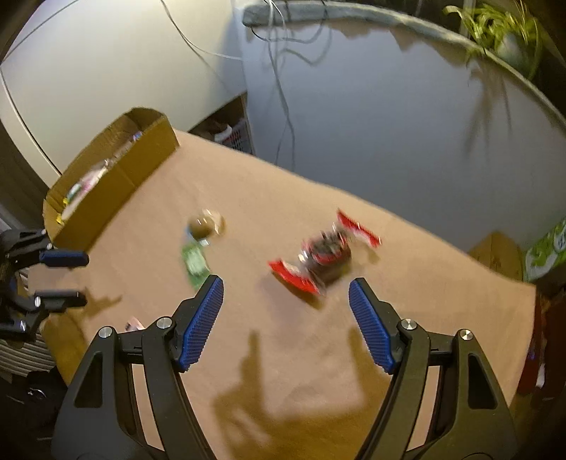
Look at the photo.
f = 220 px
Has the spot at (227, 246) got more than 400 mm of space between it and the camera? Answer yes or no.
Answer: no
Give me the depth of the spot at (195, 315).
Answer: 7.8 cm
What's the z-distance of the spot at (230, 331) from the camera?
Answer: 17.0 cm
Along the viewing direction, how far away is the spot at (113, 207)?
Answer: 24.0 cm
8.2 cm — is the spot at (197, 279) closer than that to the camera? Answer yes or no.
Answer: no
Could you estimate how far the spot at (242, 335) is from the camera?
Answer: 16.8 cm
